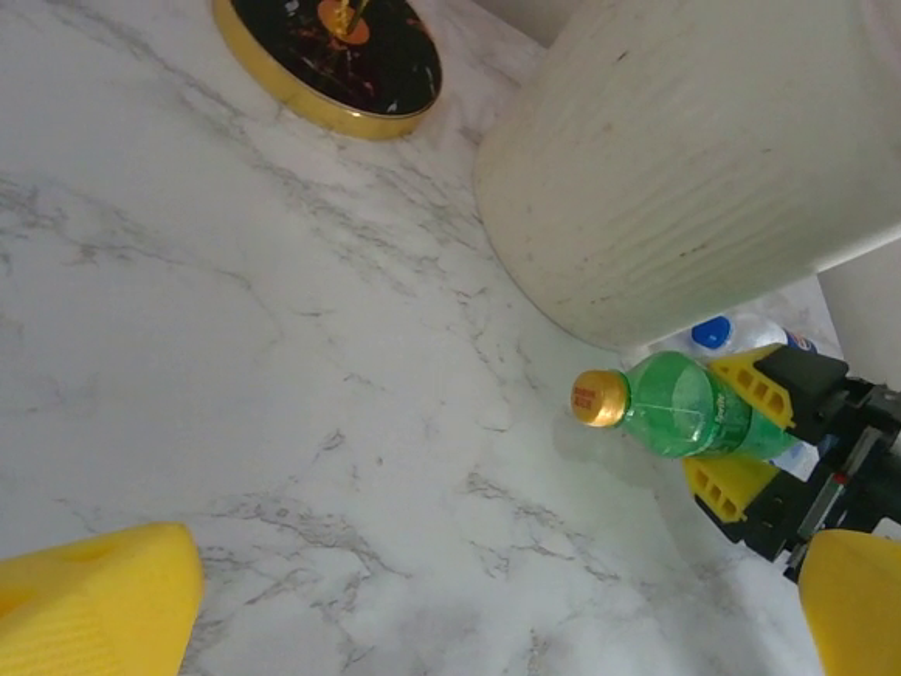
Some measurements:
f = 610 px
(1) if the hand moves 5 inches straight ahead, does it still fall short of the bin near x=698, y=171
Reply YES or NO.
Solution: YES
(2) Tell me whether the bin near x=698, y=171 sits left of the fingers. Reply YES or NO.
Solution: NO
